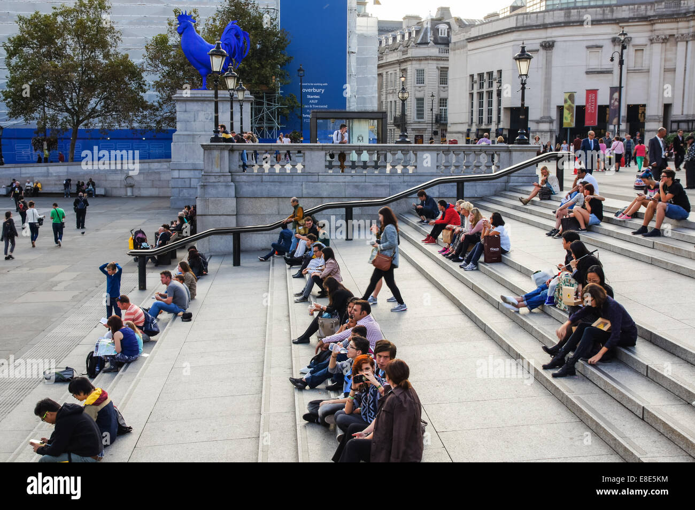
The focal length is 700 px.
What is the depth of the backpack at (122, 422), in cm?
784.0
